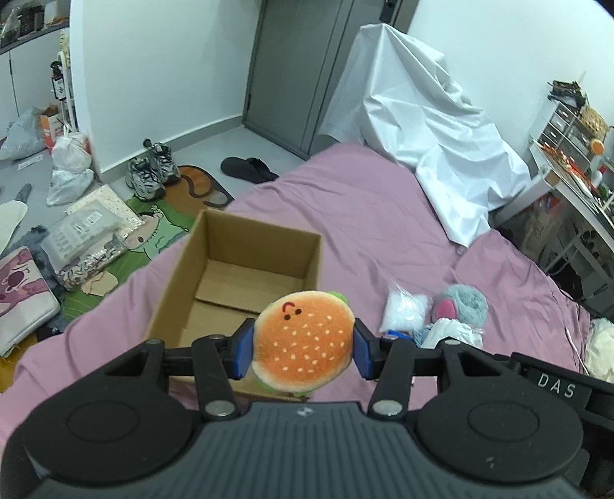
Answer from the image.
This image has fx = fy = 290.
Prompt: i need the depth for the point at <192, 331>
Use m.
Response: 0.326 m

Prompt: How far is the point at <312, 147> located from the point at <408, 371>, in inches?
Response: 57.8 in

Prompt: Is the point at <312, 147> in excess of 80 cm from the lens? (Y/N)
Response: Y

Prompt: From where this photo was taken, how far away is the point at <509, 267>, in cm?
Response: 52.0 cm

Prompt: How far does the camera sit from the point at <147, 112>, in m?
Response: 1.032 m

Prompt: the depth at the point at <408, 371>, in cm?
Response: 7.6 cm

